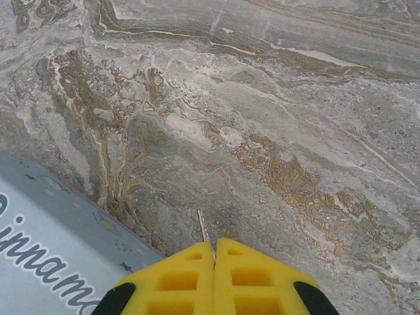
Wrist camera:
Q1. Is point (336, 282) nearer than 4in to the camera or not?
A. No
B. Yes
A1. A

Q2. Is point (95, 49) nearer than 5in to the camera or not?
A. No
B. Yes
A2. A

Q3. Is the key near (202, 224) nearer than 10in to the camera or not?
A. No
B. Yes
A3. B

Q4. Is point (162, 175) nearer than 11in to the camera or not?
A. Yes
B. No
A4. A

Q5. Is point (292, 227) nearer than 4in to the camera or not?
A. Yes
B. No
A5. B

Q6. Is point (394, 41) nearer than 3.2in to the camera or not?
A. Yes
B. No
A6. B

